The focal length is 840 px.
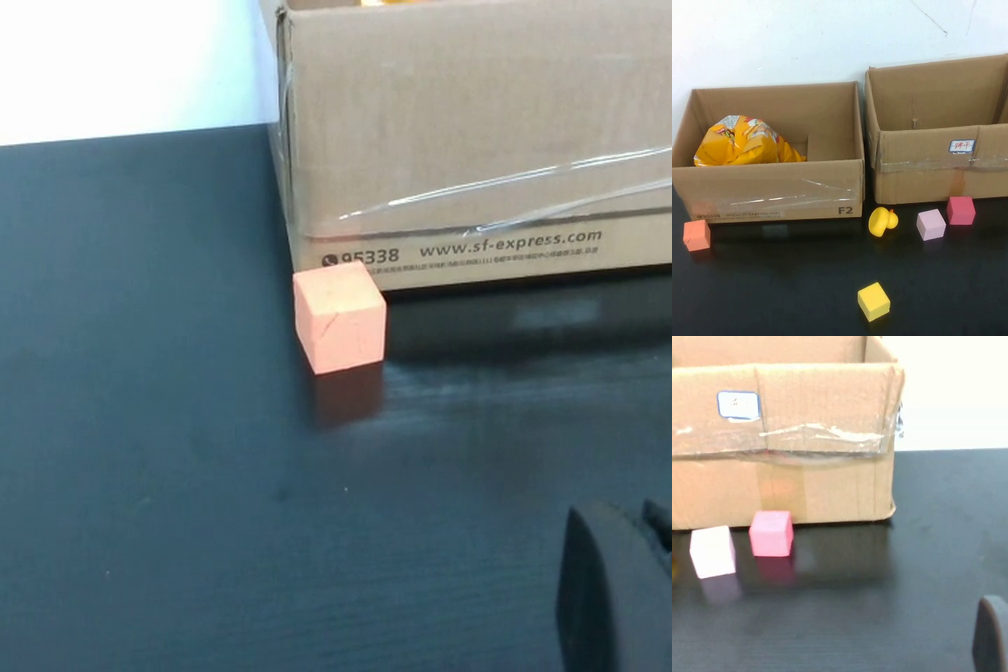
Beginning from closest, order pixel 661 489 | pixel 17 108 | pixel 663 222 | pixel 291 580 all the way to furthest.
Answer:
pixel 291 580 < pixel 661 489 < pixel 663 222 < pixel 17 108

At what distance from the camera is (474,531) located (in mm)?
333

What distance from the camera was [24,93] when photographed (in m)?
0.620

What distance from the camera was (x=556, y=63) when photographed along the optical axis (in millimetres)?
370

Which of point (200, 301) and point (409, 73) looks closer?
point (409, 73)

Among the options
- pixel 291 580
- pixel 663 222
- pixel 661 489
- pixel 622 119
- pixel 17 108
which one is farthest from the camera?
pixel 17 108

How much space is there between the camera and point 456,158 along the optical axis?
392 millimetres

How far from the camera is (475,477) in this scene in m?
0.353

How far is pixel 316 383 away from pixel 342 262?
0.067m

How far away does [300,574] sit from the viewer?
12.52 inches

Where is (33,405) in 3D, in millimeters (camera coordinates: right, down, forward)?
(-142, 32, 391)

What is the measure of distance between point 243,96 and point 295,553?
0.411 meters

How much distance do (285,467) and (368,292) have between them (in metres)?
0.090

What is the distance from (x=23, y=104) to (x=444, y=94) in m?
0.384

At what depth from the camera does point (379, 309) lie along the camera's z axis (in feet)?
1.269

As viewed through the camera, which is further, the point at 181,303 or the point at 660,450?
the point at 181,303

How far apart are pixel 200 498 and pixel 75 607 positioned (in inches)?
2.56

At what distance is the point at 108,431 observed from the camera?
37.7cm

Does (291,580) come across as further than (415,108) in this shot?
No

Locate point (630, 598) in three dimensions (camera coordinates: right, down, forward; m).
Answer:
(0.029, 0.026, 0.086)

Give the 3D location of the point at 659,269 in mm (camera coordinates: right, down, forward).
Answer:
(171, -35, 462)

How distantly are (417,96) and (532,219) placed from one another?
3.70 inches

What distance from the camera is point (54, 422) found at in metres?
0.383
